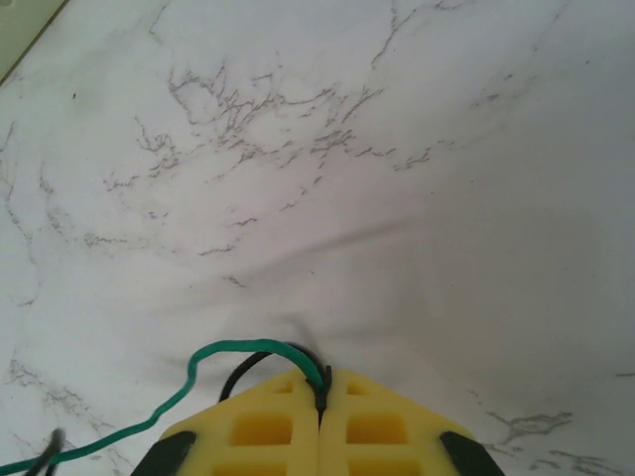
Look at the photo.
Q: At what distance from the camera does the point at (237, 432) appear? Tell me briefly.
A: Roughly 0.071 meters.
Q: Of the two, the point at (49, 303) and the point at (130, 426), which one is farther back? Answer in a sentence.
A: It's the point at (49, 303).
Q: Which sits further from the lens, the point at (444, 330) or the point at (31, 321)? Answer in a sentence.
A: The point at (31, 321) lies farther out.
Q: Estimate the distance from the camera to the point at (601, 321). Tell me briefly.
A: Depth: 0.088 meters.
Q: What's the camera's distance to the point at (319, 74)? Tell me briefly.
A: About 0.124 meters.
Q: Estimate, in the real 3D scene, the distance from the point at (237, 432) to the point at (601, 321). Tell me briefly.
A: Close to 0.082 meters.
